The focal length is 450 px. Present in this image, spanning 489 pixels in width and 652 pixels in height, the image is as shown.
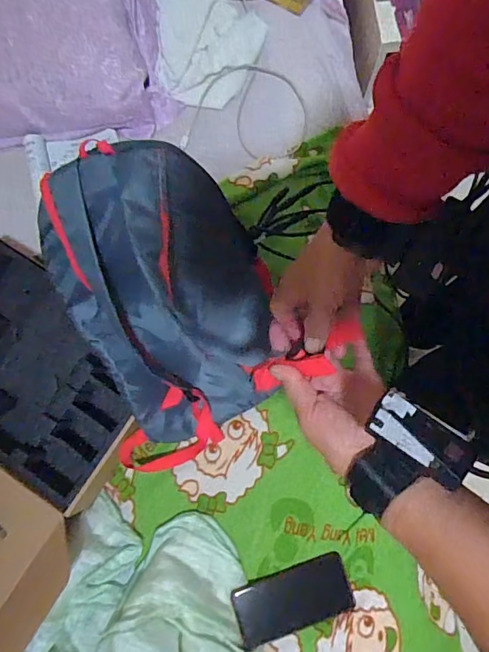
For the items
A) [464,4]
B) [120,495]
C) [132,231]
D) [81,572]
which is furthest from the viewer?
[120,495]

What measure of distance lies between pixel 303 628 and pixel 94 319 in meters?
0.504

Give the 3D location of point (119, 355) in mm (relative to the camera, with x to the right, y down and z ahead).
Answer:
(-155, 37, 563)

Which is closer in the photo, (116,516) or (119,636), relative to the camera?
(119,636)

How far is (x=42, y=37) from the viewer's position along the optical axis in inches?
28.05

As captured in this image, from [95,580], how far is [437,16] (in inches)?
27.44

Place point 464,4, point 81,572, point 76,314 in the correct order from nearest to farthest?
point 464,4
point 76,314
point 81,572

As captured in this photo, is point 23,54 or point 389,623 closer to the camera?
point 389,623

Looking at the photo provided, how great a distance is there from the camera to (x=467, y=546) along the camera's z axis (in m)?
0.286

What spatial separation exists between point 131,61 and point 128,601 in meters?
0.799

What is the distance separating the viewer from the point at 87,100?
28.90 inches

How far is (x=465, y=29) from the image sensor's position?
24.3 centimetres

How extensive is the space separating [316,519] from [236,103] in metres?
0.685

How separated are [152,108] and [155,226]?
439mm

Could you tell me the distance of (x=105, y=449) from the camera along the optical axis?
626 millimetres

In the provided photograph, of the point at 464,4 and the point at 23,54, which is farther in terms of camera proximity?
the point at 23,54

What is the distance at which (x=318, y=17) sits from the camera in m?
0.824

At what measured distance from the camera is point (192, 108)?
78.0 centimetres

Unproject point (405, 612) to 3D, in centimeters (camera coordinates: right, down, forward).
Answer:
(22.5, 40.2, 63.5)

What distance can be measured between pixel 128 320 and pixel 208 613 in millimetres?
403

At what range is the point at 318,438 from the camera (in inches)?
14.21

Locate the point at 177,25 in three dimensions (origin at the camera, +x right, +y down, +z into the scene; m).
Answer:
(-0.114, -0.511, 0.771)

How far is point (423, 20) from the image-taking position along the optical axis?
0.249 meters
